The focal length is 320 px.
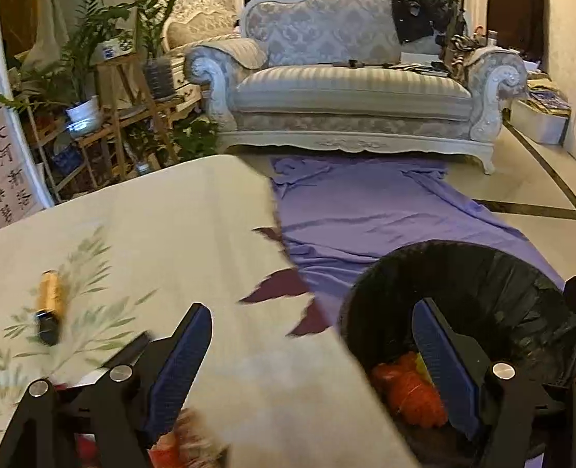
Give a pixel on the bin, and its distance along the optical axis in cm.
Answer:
(488,255), 33.7 cm

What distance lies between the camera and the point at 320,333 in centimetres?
19.7

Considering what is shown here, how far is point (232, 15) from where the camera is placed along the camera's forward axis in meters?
3.582

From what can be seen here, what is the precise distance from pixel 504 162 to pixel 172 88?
1969 millimetres

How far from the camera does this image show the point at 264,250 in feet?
0.864

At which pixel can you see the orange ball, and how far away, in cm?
(405, 391), 31.3 cm

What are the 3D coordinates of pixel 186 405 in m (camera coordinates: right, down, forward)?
(-0.062, 0.102, 0.163)

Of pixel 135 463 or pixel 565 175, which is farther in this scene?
pixel 565 175

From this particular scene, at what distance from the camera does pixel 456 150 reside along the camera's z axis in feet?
4.971

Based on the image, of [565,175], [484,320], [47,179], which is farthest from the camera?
[565,175]

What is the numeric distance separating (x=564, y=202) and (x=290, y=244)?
1.551m

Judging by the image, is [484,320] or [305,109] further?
[305,109]

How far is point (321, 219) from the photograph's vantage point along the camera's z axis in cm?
132.1

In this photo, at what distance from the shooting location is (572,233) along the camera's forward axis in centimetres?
108.6

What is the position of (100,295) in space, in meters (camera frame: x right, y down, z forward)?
(-0.163, 0.053, 0.238)

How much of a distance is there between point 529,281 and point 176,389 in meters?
0.382

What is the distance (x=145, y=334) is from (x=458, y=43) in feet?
6.561

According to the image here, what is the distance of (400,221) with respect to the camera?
4.154 feet

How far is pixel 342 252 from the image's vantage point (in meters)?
1.153
